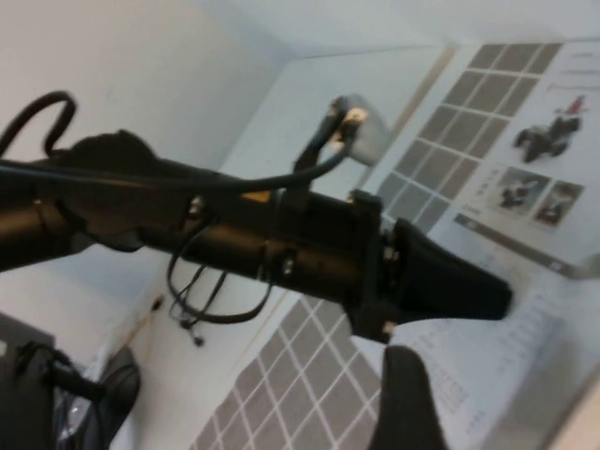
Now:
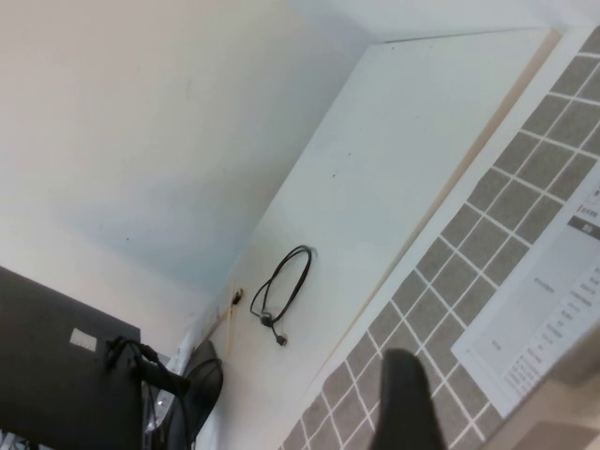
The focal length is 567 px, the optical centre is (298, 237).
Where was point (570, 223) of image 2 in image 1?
[456, 220]
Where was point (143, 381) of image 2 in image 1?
[56, 387]
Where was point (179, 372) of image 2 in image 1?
[95, 379]
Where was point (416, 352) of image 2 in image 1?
[321, 345]
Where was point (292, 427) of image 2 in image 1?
[205, 423]
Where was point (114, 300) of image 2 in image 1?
[28, 307]
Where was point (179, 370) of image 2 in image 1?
[95, 377]
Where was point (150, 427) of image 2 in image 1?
[64, 435]
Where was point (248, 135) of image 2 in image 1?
[173, 140]
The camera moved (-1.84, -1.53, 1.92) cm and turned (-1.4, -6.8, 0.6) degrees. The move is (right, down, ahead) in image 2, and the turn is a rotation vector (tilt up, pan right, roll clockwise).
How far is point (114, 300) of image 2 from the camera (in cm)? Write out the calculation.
In image 1: (28, 307)
Lens distortion: small
Without the rotation = (28, 307) rotated by (1.4, 6.8, -0.6) degrees = (108, 292)
Disparity in y = 292 − 300 = -8 px, too small to triangulate
Depth by eye ≈ 128.9 cm
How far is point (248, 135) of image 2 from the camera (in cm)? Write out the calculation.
In image 1: (173, 140)
Lens distortion: small
Without the rotation = (173, 140) rotated by (1.4, 6.8, -0.6) degrees = (241, 129)
Disparity in x = 241 − 248 = -7 px, too small to triangulate
Depth by eye ≈ 120.7 cm
